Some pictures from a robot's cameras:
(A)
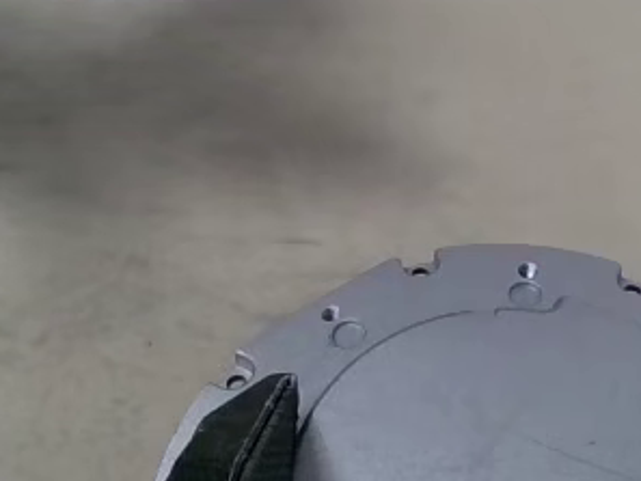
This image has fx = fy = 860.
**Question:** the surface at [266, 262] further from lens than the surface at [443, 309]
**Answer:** yes

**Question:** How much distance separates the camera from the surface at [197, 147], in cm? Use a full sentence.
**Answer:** The surface at [197, 147] has a depth from the camera of 18 cm.

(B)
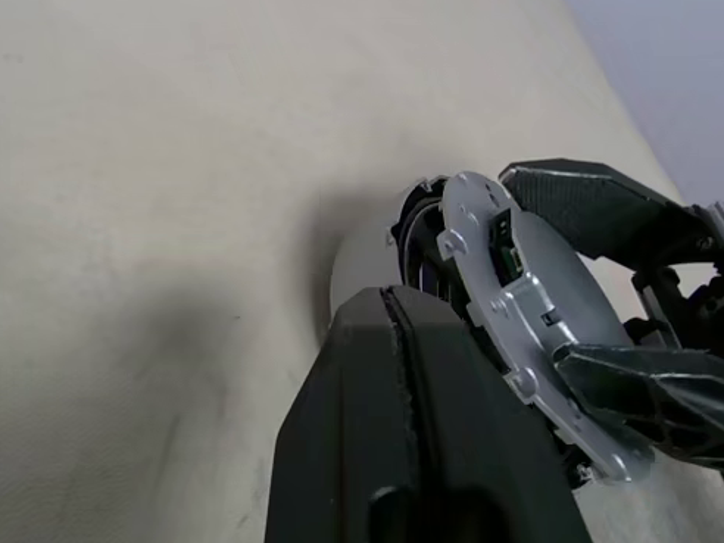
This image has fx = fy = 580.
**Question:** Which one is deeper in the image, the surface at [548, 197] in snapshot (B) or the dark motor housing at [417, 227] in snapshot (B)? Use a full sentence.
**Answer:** Of the dark motor housing at [417, 227] in snapshot (B) and the surface at [548, 197] in snapshot (B), the one farther from the camera is the surface at [548, 197] in snapshot (B).

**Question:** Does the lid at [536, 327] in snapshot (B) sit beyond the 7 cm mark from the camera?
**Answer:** yes

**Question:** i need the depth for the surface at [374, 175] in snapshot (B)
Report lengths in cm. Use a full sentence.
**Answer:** The surface at [374, 175] in snapshot (B) sits 23 cm from the camera.

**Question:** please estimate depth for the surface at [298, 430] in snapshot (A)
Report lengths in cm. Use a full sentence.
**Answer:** Looking through the camera, the surface at [298, 430] in snapshot (A) is about 10 cm away.

